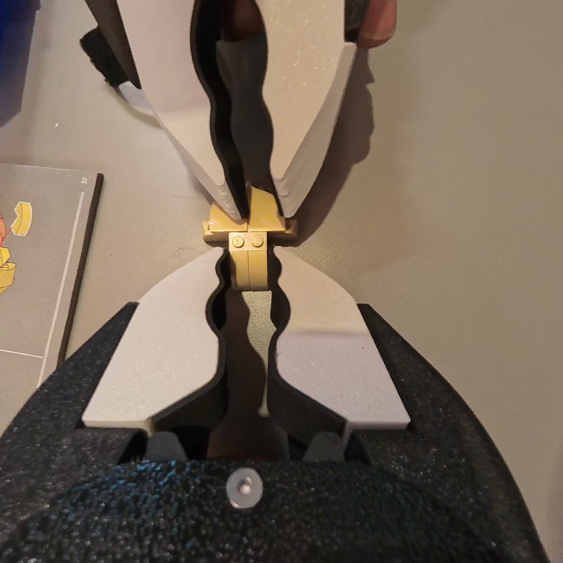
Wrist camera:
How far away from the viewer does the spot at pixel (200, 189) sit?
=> Roughly 15 centimetres from the viewpoint.
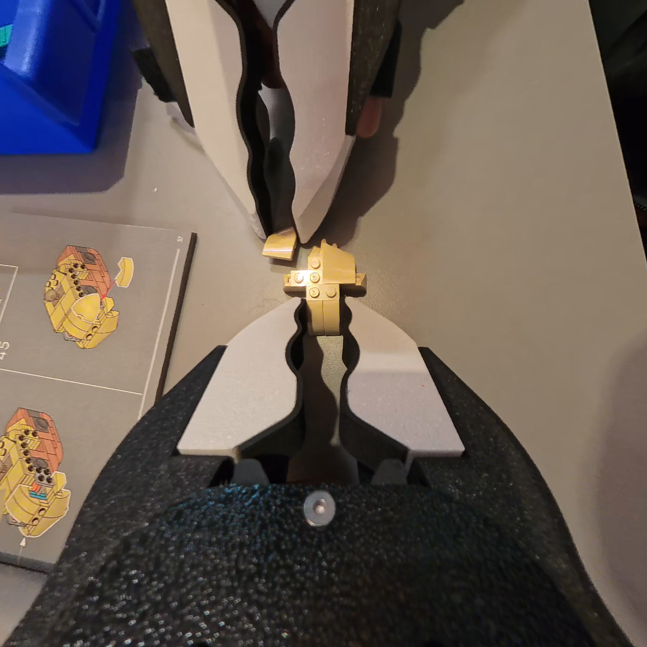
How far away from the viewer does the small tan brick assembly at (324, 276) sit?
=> Roughly 13 centimetres from the viewpoint.
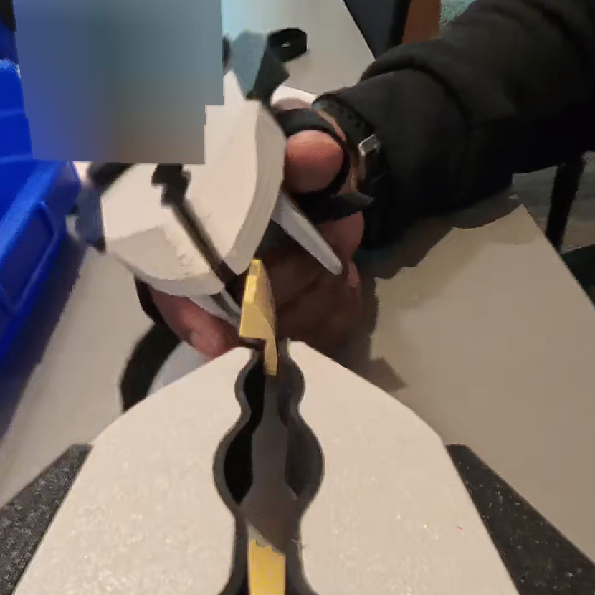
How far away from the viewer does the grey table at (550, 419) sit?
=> Roughly 23 centimetres from the viewpoint.
